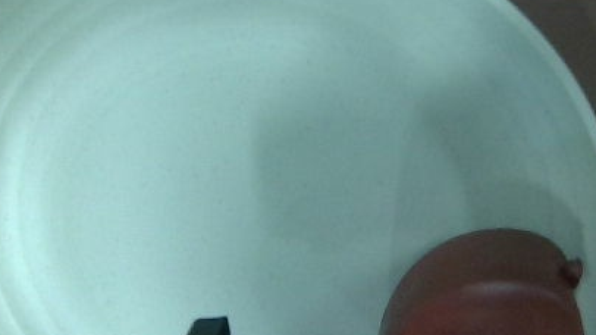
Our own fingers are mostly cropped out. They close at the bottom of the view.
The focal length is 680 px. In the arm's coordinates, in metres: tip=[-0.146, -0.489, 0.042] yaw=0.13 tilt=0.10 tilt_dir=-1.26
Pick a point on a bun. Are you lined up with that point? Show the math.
Bun: at (483, 334)
Spot straight below the gripper: (428, 301)
Error right in the picture ≈ 0.013 m
Error up in the picture ≈ -0.006 m
Picture right, in the arm's axes = (cos(yaw), sin(yaw)) = (cos(0.13), sin(0.13)) = (0.992, 0.130)
Picture up, in the arm's axes = (-sin(yaw), cos(yaw)) = (-0.130, 0.992)
Move = error right × picture right + error up × picture up = 0.013 × (0.992, 0.130) + (-0.006) × (-0.130, 0.992) = (0.014, -0.004) m
Goal = tip + move = (-0.146, -0.489) + (0.014, -0.004) = (-0.132, -0.493) m
Length of the move = √(0.014² + (-0.004)²) = 0.015 m
Lined up (within 0.02 m)? 0.015 < 0.02, so yes
